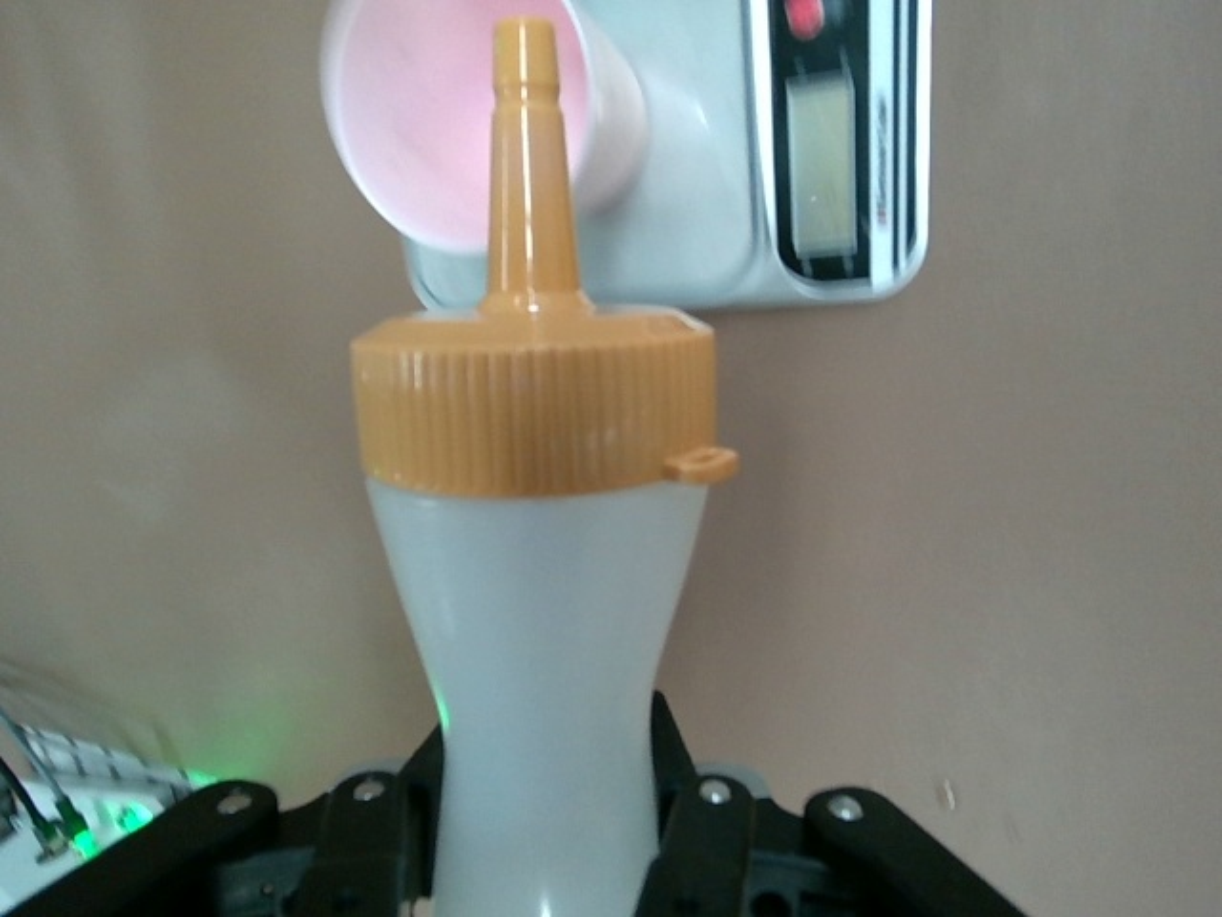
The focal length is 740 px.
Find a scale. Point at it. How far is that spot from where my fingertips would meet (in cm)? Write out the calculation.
Where the fingertips would meet: pixel (567, 731), depth ≈ 16.4 cm
Scale: pixel (778, 191), depth ≈ 26.4 cm
Forward = object depth - fingertip depth = 26.4 - 16.4 = 10.0 cm
Right of the fingertips ≈ 6.9 cm
Down from the fingertips ≈ -15.7 cm
Distance = √(forward² + right² + down²) = √(10.0² + 6.9² + (-15.7)²) = 19.9 cm
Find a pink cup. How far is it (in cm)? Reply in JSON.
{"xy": [405, 62], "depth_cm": 19.2}
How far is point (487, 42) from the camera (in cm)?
18.5
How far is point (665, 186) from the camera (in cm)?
26.3
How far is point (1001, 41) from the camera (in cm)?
24.7
